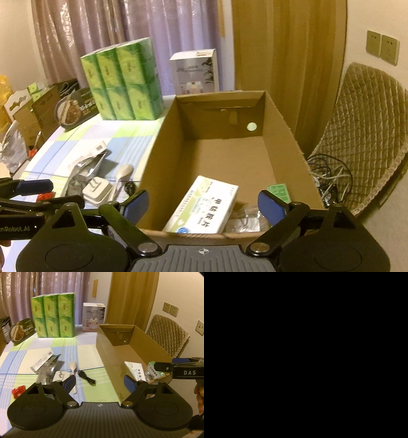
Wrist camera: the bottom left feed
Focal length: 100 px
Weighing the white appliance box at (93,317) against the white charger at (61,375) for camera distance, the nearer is the white charger.
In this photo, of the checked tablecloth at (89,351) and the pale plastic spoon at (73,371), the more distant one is the checked tablecloth.
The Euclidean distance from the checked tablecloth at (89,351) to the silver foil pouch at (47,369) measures 9.3 in.
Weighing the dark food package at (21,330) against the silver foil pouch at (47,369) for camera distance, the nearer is the silver foil pouch.
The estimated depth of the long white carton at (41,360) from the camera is 13.2 in.
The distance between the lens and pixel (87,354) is 17.7 in.
